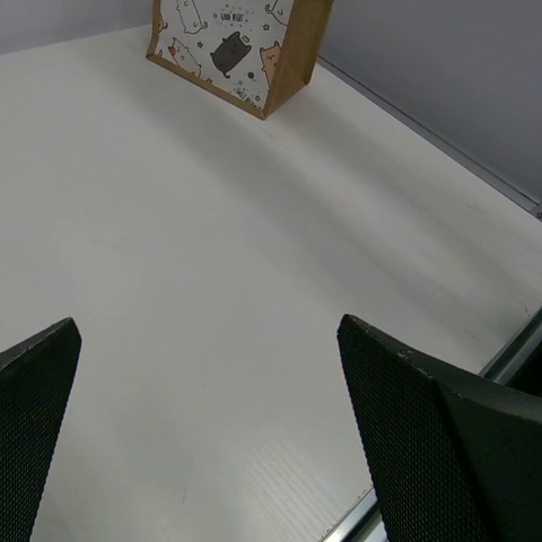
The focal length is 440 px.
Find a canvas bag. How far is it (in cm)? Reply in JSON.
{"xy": [250, 51], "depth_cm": 56.1}
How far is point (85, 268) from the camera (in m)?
0.424
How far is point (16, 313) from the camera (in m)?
0.386
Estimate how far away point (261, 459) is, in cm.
34.3
